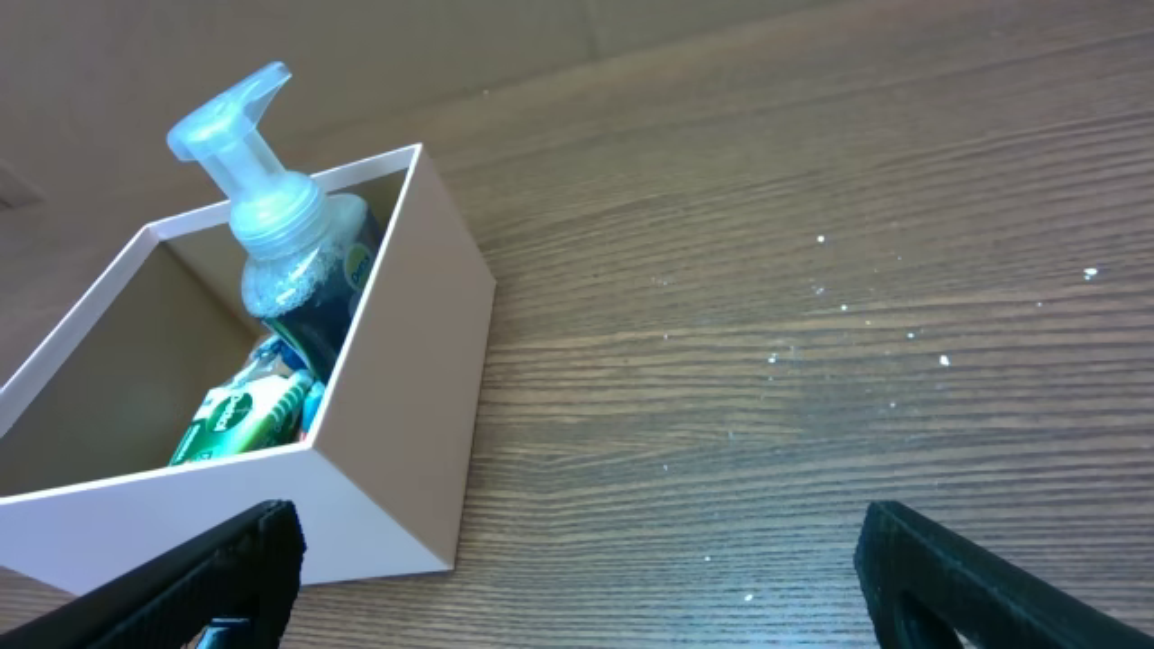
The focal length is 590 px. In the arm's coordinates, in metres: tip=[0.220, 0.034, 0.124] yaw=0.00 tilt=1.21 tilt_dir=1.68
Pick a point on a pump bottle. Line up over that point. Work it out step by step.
Pump bottle: pixel (280, 228)
Spot straight below the gripper: below the image
Gap right in the image ≈ -0.138 m
Gap up in the image ≈ 0.161 m
Image right, in the arm's axes = (cos(yaw), sin(yaw)) = (cos(0.00), sin(0.00)) = (1.000, 0.000)
Image up, in the arm's axes = (-sin(yaw), cos(yaw)) = (0.000, 1.000)
Move = gap right * image right + gap up * image up = -0.138 * (1.000, 0.000) + 0.161 * (0.000, 1.000) = (-0.138, 0.161) m
Goal = tip + move = (0.220, 0.034) + (-0.138, 0.161) = (0.082, 0.195) m
Length of the move = sqrt((-0.138)^2 + 0.161^2) = 0.212 m
Lined up already (within 0.02 m)? 0.212 >= 0.02, so no
